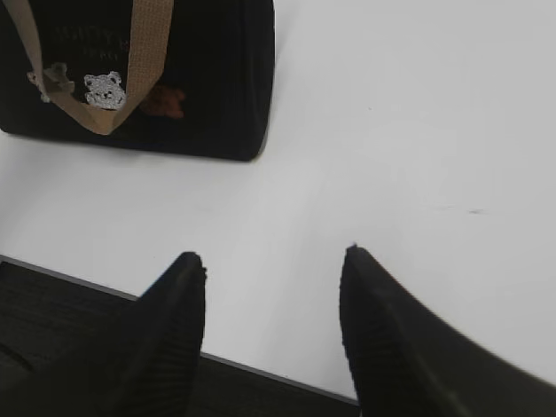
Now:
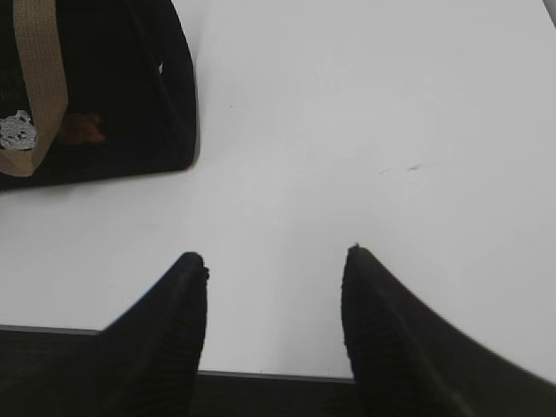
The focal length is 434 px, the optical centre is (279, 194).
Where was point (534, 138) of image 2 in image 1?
out of view
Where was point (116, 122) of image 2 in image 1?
[198, 102]
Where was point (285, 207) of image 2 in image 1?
[337, 219]
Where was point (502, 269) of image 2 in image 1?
[545, 332]
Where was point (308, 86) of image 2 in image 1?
[381, 107]
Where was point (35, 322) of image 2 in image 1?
[80, 273]
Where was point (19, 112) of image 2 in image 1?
[112, 73]
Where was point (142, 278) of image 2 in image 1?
hidden
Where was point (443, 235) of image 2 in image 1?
[492, 285]
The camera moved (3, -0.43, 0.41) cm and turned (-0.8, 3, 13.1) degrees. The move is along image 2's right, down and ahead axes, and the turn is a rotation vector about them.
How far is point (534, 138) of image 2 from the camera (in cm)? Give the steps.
Same point in image 1: out of view, so can't triangulate
Estimated depth ≈ 41.2 cm
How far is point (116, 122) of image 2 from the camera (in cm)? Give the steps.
Same point in image 1: (198, 102)
Lens distortion: small
With the camera's turn undone = (198, 102) rotated by (0.8, -3, -13.1) degrees = (154, 118)
Shift in x = 154 - 116 = 38 px
Pixels from centre = 154 - 279 = -125 px
Depth = (focal length * move right - pixels from centre * move ahead) / shift = (434 * 3 - (-125) * 0.41) / 38 = (1302 - (-51.25)) / 38 = 1353.25 / 38 = 35.6 cm
